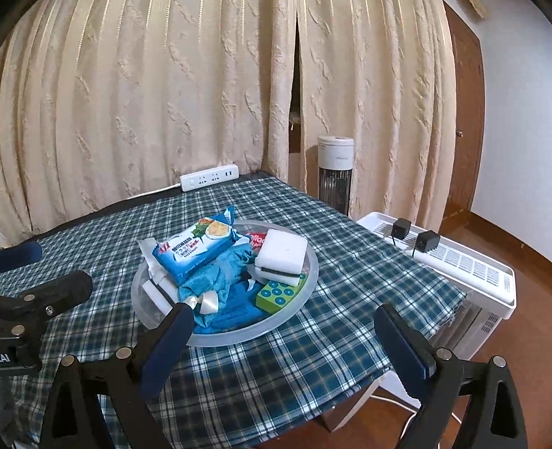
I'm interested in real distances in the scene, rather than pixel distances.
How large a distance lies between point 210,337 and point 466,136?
2247 mm

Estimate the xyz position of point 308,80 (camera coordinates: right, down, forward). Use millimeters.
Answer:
(106, -492, 665)

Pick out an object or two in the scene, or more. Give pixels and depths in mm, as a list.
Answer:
- tray (312, 281): 227 mm
- worktop (357, 270): 285 mm

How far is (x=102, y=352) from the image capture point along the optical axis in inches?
6.74

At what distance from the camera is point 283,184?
63.3 cm

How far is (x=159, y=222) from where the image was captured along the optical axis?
0.468 m

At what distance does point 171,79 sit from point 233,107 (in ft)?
0.701

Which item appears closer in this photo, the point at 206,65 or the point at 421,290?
the point at 421,290

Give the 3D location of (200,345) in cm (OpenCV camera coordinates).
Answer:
(-6.4, 9.9, 16.3)

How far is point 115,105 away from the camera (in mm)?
471

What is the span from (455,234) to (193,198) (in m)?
2.351

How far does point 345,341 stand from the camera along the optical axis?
0.617ft

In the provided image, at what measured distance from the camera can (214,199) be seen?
563 millimetres

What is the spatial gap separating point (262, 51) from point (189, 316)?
0.788m

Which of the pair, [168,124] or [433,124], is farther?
[433,124]

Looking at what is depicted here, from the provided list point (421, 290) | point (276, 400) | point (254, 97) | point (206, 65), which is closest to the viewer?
point (276, 400)

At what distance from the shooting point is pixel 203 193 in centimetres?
61.5

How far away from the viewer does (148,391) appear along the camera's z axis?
0.173 feet
